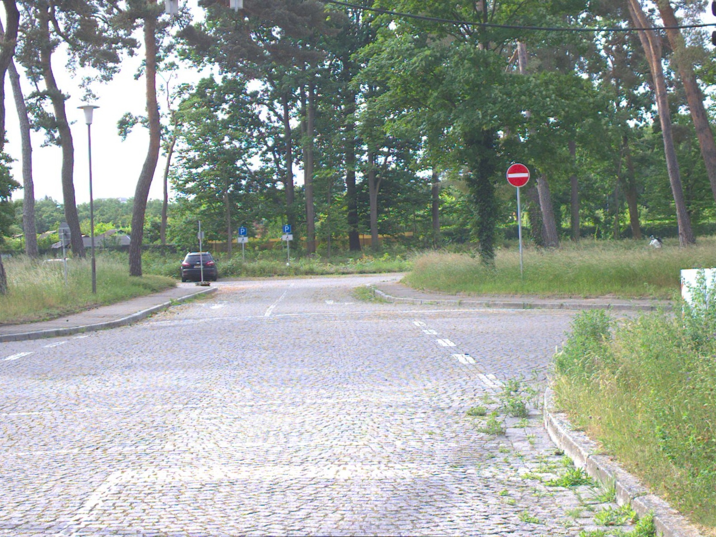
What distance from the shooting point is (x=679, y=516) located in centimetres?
805

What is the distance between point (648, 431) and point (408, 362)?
9.15m

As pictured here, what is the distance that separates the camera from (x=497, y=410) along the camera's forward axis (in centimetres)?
1370

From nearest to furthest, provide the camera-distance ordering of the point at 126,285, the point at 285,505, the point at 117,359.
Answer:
the point at 285,505
the point at 117,359
the point at 126,285

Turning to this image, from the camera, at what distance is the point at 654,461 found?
9261 mm

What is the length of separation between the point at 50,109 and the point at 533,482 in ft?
138

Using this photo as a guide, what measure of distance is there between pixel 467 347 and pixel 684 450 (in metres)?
12.7

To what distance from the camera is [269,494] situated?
9318 mm

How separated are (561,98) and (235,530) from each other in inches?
1359

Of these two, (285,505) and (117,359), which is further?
(117,359)

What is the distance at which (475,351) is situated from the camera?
66.9ft

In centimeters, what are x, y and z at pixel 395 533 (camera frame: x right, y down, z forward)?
(20, 138, 804)

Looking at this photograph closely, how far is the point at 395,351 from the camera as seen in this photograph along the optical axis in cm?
2072

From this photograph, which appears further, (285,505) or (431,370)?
(431,370)

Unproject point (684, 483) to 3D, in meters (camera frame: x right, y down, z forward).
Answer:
(1.80, 1.18, 8.49)

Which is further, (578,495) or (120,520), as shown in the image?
(578,495)

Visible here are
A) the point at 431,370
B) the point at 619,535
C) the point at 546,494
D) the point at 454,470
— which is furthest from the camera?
the point at 431,370

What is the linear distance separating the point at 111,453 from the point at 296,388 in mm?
4762

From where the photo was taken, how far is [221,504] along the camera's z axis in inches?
356

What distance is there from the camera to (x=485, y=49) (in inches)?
1632

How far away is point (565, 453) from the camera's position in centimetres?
1117

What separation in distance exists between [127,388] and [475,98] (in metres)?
27.4

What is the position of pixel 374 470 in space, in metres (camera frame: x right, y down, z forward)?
(0.11, 1.35, 10.28)
